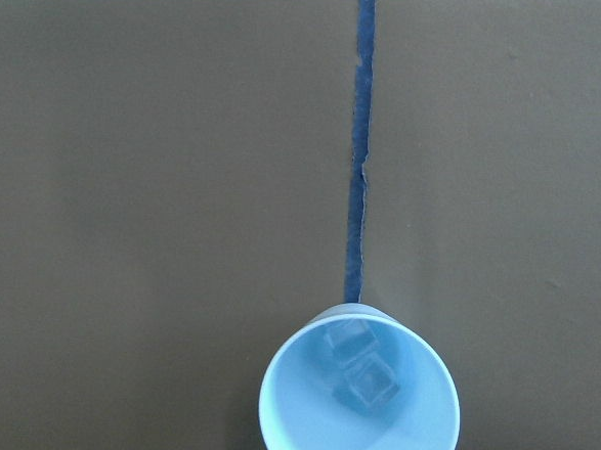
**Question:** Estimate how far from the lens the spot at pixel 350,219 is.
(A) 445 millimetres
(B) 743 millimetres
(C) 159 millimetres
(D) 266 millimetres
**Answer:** (D)

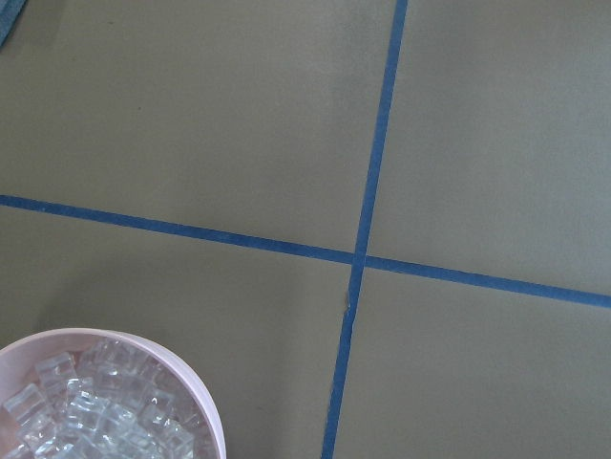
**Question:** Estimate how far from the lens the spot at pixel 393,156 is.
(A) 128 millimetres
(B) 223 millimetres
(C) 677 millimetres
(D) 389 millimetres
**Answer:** (D)

